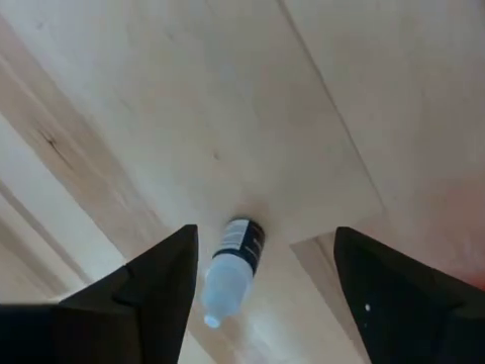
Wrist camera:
**Find the true width of the small bottle at [230, 260]. Tell me briefly.**
Approximately 0.7 in.

**Longest side of the small bottle at [230, 260] — how long? Tell me briefly.**
Approximately 1.8 in.

